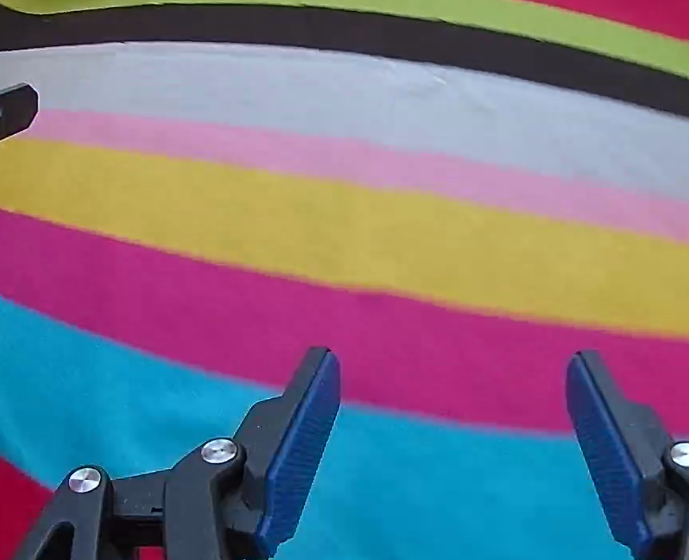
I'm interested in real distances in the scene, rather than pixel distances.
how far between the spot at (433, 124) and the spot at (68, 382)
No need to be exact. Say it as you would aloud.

twenty-one centimetres

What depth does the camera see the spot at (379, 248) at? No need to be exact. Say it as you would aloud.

twenty centimetres

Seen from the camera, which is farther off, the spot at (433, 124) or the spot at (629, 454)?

the spot at (433, 124)

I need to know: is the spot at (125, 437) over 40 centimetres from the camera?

no

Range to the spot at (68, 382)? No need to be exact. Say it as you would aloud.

eighteen centimetres

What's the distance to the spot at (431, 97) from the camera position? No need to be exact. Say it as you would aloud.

twenty-three centimetres

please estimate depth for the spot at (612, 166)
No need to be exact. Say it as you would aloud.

twenty centimetres

